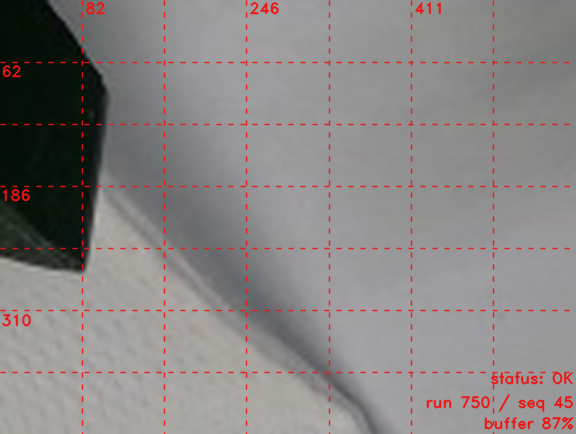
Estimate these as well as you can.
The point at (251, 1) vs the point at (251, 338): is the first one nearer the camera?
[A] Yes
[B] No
A
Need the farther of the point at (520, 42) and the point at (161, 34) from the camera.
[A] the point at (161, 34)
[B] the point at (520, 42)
A
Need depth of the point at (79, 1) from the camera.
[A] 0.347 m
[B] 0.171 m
B
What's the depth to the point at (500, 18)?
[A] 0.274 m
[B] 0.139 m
B
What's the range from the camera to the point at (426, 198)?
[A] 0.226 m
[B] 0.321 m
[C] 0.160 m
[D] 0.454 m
C
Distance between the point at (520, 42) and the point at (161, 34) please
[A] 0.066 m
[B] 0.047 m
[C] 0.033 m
A
